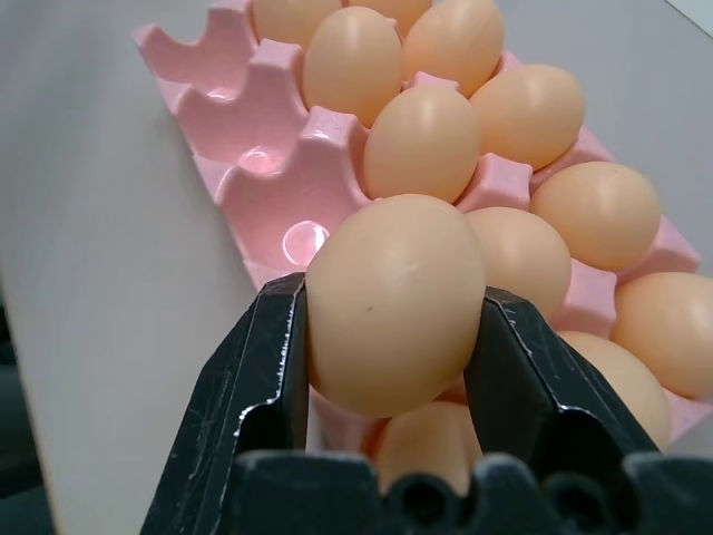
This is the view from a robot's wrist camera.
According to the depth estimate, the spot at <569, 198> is 14.1 cm from the camera.
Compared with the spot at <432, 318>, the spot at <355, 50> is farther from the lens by 7.7 cm.
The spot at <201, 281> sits 15.7 cm from the camera.
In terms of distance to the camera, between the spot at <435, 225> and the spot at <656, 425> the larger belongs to the spot at <656, 425>.
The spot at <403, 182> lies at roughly 14.1 cm from the camera.
